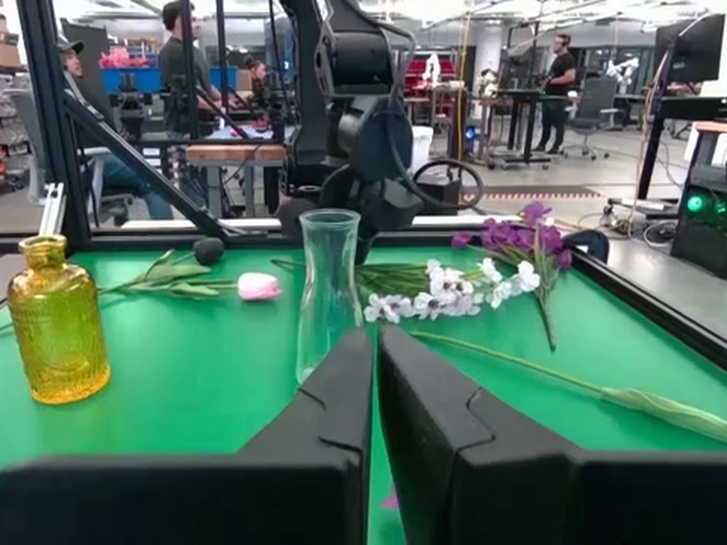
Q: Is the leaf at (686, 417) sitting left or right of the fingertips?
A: right
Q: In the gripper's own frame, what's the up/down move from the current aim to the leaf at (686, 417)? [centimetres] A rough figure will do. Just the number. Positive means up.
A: -17
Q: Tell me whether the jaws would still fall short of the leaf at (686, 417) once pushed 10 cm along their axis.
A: Yep.
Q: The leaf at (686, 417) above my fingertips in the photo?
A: Nope.
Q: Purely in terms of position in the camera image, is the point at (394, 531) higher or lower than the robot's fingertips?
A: Lower.
